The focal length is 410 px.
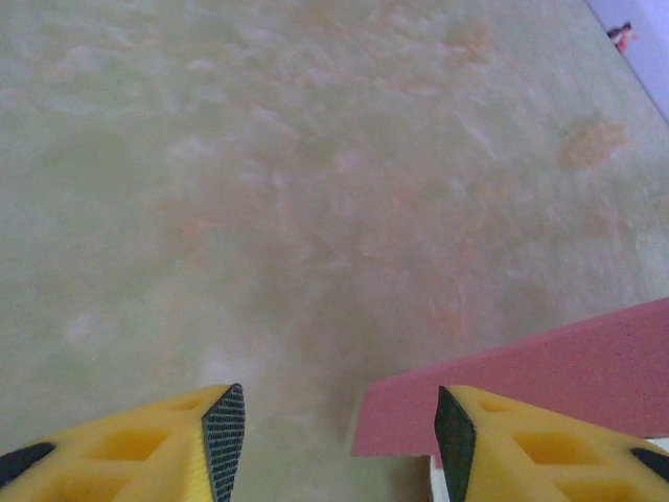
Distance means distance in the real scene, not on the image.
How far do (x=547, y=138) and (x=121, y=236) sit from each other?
328mm

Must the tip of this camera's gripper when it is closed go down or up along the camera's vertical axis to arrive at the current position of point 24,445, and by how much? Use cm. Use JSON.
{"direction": "down", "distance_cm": 2.4}

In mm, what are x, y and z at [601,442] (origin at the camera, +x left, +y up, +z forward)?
(-42, -30, 64)

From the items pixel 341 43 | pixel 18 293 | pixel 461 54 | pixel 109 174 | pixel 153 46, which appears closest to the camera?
pixel 18 293

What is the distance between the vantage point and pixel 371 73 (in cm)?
24.7

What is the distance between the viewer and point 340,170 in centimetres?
20.7

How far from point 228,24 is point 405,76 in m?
0.116

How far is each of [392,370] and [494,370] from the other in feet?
0.192

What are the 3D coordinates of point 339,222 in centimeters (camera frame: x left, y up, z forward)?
(-0.2, 1.3, 19.6)

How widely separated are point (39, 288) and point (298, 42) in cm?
17.5

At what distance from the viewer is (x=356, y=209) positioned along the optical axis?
0.204m

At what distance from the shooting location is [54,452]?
6.1cm

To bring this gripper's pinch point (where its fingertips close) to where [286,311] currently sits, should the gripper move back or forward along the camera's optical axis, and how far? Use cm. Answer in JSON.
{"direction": "forward", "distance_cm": 7.2}

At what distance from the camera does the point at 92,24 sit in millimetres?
166

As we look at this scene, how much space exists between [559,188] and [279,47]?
237 millimetres

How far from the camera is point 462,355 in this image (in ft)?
0.680

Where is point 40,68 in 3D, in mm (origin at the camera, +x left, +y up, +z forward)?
(108, 67, 150)

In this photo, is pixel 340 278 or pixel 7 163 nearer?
pixel 7 163

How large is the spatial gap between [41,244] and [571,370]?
166mm

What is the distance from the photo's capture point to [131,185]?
0.152 metres

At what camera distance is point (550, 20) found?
1.425 feet

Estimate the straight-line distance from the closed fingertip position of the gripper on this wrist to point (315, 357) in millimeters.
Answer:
73

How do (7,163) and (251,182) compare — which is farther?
(251,182)

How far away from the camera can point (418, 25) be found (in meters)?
0.294

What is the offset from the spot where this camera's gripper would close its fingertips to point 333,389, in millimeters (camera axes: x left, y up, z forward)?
(1, -26, 70)

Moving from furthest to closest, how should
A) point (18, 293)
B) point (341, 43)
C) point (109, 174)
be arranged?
1. point (341, 43)
2. point (109, 174)
3. point (18, 293)
